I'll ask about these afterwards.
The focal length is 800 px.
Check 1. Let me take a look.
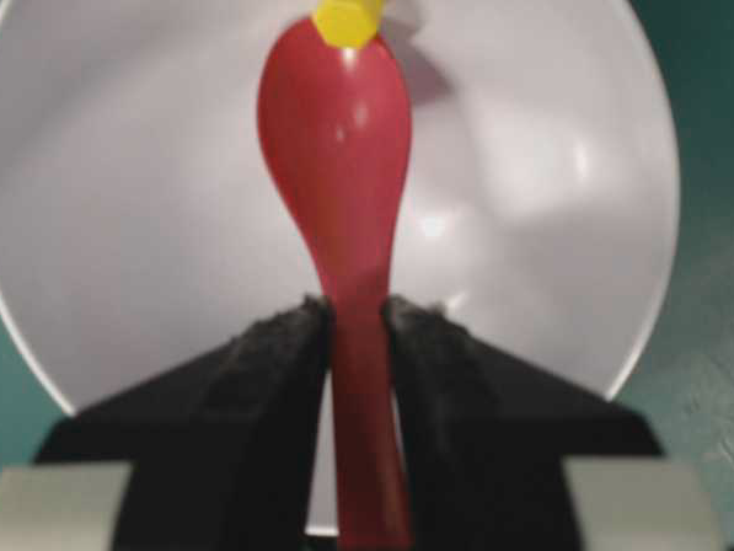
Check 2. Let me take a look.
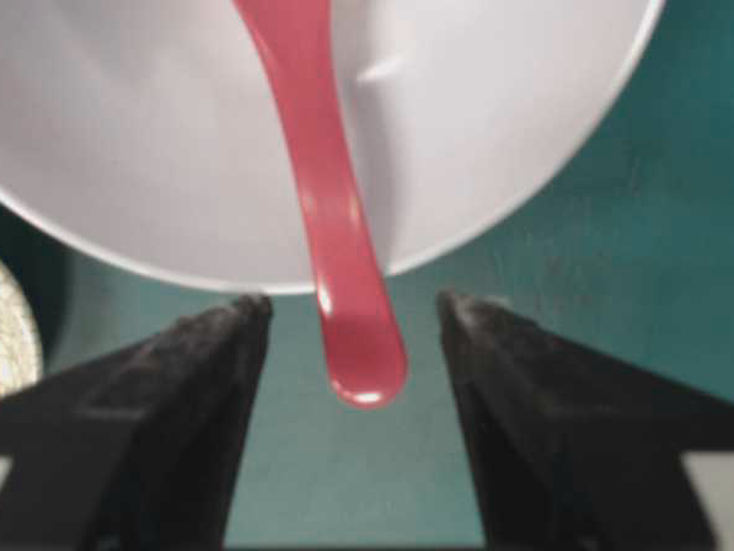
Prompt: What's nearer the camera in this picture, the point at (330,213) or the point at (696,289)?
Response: The nearer one is the point at (330,213).

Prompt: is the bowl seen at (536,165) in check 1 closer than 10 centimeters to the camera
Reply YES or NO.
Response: NO

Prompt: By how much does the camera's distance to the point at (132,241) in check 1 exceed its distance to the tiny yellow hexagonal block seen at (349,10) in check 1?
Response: 4 centimeters, approximately.

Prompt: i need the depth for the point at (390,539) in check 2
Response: 29 centimeters or so.

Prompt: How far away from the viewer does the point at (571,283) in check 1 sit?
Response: Roughly 19 centimeters.

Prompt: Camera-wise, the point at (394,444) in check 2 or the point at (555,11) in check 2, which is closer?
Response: Going with the point at (555,11) in check 2.

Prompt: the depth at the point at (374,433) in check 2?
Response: Its depth is about 27 centimeters.

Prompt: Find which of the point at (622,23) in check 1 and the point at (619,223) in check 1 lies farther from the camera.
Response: The point at (619,223) in check 1, I'd say.

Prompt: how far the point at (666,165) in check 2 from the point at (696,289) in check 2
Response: roughly 5 centimeters

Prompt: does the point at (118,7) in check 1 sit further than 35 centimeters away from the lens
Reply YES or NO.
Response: NO

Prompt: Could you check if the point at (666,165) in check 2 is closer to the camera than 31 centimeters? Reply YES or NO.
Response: YES

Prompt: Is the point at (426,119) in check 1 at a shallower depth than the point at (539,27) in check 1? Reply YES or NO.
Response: NO

